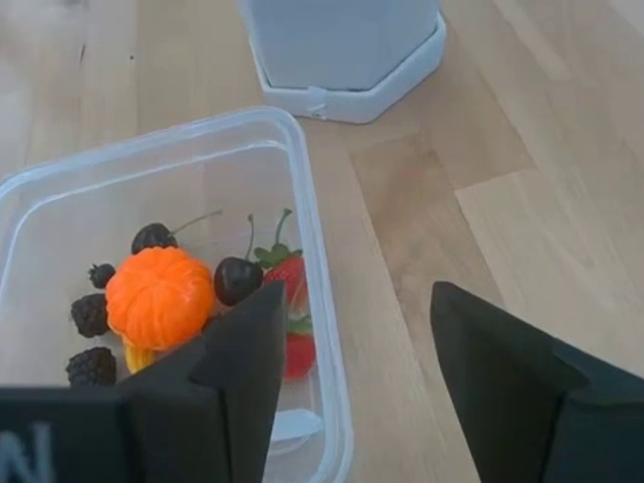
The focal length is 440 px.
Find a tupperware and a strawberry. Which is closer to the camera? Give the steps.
Tupperware: at (66, 212), depth: about 22.5 cm
Strawberry: at (298, 341), depth: about 20.0 cm
Compare the depths: 20.0 < 22.5
Closer: strawberry
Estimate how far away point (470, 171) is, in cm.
24.2
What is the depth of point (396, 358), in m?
0.20
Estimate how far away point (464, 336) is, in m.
0.09
